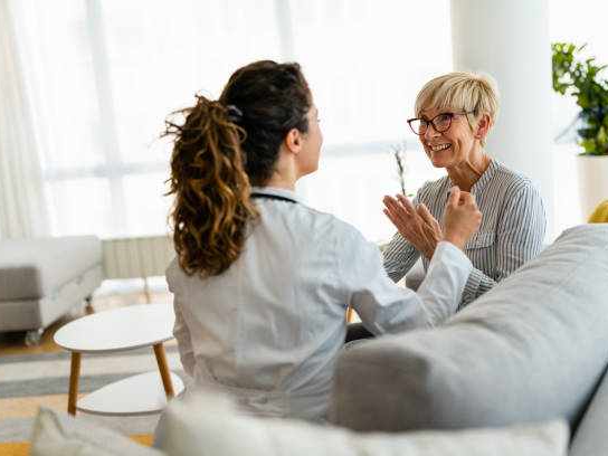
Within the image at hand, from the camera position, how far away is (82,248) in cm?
478

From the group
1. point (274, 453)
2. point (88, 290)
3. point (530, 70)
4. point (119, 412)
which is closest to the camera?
point (274, 453)

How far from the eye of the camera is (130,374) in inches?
140

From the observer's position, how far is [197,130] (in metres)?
1.30

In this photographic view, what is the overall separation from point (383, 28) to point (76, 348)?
3.41m

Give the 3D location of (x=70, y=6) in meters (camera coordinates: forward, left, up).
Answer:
(5.21, 1.78, 1.69)

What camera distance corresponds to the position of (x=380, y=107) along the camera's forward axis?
514 cm

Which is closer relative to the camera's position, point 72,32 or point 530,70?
point 530,70

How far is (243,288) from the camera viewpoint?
1.24 m

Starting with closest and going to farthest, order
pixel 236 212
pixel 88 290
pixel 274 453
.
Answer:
pixel 274 453
pixel 236 212
pixel 88 290

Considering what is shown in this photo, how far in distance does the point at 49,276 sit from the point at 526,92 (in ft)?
10.1

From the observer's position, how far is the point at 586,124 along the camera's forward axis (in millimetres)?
4960

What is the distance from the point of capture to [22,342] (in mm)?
4342

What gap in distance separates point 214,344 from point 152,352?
2746 mm

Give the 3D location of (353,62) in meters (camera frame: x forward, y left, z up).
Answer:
(5.08, -0.37, 1.24)

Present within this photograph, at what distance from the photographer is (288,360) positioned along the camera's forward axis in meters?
1.25

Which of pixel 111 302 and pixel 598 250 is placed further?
pixel 111 302

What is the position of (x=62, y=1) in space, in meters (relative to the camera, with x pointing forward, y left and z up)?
(5.21, 1.84, 1.72)

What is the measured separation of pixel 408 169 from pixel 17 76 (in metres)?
3.06

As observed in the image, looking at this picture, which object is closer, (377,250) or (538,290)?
(538,290)

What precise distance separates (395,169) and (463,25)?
1.42m

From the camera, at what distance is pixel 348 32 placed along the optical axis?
5040 mm

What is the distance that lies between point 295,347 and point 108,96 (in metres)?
4.48
